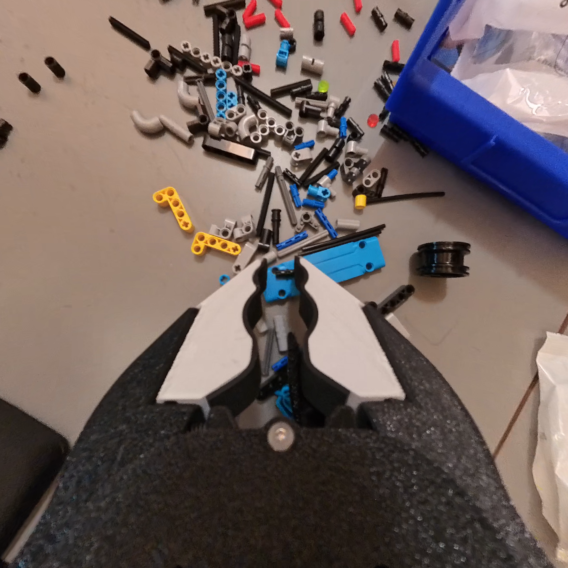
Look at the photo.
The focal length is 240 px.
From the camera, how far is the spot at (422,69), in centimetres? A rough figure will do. 13
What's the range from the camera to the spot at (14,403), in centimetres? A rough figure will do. 15
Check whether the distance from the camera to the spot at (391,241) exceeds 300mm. No
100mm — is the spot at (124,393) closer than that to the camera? Yes
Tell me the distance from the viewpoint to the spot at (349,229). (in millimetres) 176
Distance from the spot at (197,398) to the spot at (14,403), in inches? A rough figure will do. 7
